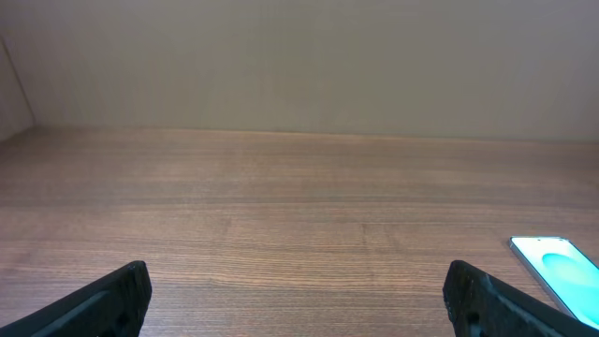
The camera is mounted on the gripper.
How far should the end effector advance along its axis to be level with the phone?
Around 17.1 centimetres.
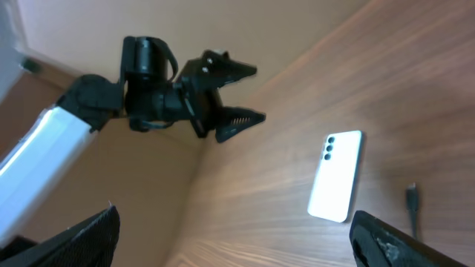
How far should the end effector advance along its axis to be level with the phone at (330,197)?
Around 23.7 centimetres.
